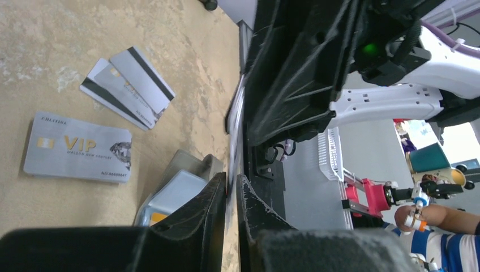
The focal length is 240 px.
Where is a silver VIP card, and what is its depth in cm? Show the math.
Location: (78, 149)
Endpoints: (75, 177), (87, 122)
Size in the image = √((87 − 75)² + (177 − 122)²) = 56 px
True size ≈ 5.3 cm
Distance = focal length × true size / size in the image = 240 × 5.3 / 56 = 22.7 cm
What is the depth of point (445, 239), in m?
0.938
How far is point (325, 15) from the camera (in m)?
0.151
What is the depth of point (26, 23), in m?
0.231
